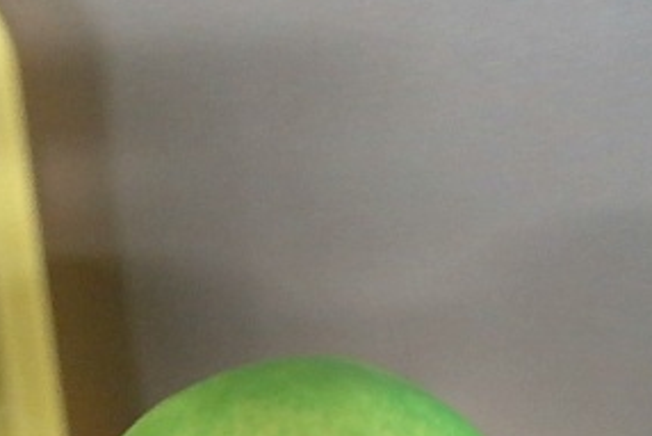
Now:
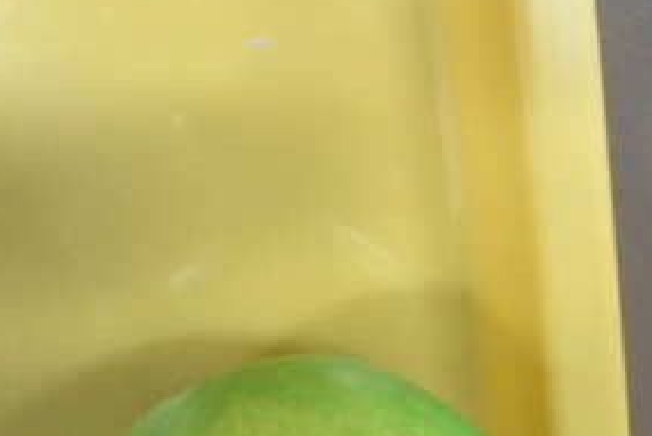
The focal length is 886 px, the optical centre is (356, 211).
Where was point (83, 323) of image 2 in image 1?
out of view
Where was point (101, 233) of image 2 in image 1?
out of view
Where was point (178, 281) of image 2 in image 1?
out of view
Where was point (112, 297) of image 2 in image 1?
out of view
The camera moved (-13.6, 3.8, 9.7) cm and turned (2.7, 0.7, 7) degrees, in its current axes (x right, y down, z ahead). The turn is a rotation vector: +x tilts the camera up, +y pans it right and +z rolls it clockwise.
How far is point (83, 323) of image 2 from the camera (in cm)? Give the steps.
Match in image 1: out of view, so can't triangulate
Depth by eye ≈ 18.1 cm
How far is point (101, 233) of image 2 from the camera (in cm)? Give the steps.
Match in image 1: out of view, so can't triangulate
Depth by eye ≈ 17.7 cm
